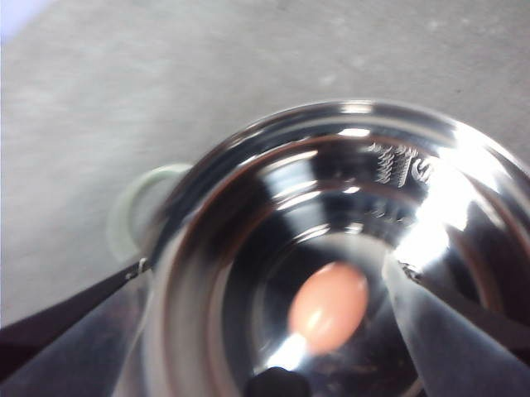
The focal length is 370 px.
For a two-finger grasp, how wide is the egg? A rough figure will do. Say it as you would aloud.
five centimetres
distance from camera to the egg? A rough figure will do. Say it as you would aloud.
twenty-three centimetres
